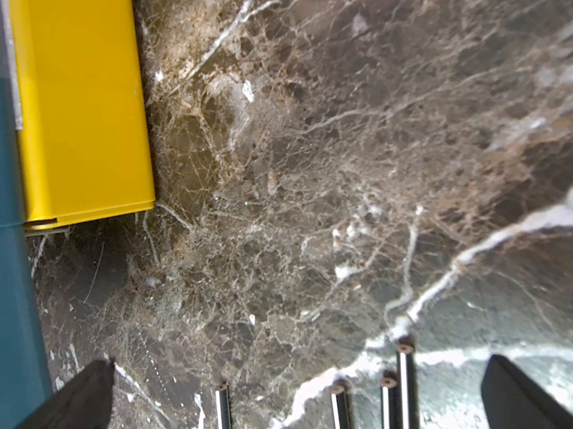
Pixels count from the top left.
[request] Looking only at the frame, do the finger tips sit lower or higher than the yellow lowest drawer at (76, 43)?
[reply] Lower
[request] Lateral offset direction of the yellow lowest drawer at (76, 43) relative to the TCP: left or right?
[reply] Left!
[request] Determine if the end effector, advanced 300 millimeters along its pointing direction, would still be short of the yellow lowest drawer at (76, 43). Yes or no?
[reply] No
